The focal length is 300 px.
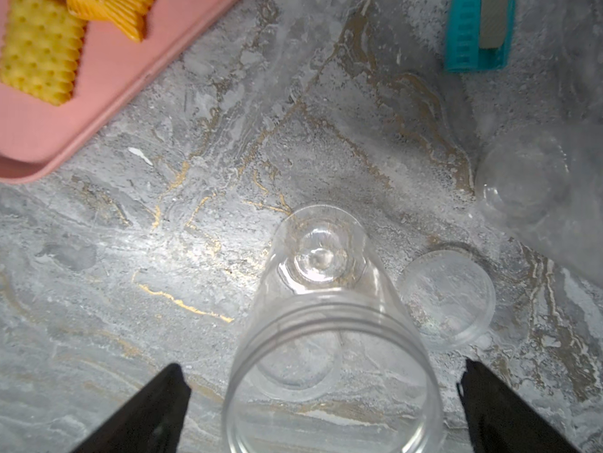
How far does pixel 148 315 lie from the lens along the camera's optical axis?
0.216m

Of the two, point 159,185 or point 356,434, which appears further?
point 356,434

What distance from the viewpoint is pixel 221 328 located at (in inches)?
8.55

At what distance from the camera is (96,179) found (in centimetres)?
19.2

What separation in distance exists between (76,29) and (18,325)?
0.181m

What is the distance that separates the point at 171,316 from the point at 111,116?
0.121 m

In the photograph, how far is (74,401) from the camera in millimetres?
238

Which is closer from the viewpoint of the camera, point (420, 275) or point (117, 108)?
point (117, 108)

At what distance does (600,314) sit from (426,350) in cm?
12.9

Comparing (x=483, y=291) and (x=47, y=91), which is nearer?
(x=47, y=91)

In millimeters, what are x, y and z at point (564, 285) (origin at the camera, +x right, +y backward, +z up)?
(186, -199, -38)

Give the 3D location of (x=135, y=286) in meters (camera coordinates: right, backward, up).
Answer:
(-0.107, -0.211, -0.036)

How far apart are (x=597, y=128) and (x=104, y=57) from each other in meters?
0.294

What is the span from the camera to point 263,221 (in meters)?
0.195

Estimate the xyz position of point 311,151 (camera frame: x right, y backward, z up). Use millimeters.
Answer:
(7, -181, 43)

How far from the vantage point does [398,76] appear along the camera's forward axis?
168 mm

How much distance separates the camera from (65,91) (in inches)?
6.74

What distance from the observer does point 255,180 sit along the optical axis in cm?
18.8

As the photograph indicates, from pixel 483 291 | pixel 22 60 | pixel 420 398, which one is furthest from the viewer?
pixel 420 398

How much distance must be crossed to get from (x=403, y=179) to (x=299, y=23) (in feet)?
0.338

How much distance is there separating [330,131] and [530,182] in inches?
5.21

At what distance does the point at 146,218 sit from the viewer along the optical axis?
0.648 ft

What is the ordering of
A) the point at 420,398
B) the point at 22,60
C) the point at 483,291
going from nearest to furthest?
the point at 22,60 < the point at 483,291 < the point at 420,398
